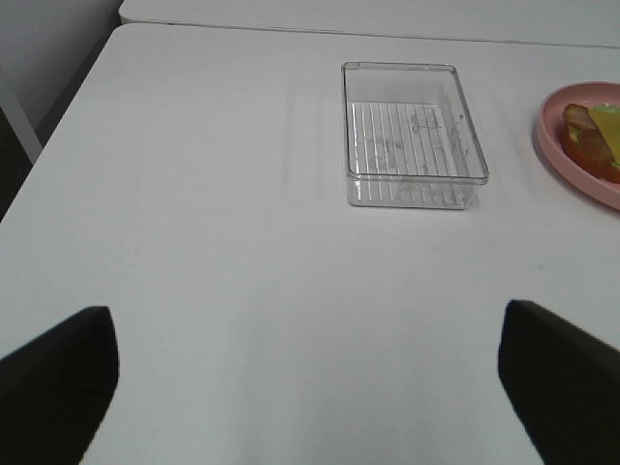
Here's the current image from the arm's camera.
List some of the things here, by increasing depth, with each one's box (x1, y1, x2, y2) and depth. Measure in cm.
1. clear plastic basket: [342, 62, 488, 209], 54.5 cm
2. pink plate: [536, 82, 620, 210], 54.8 cm

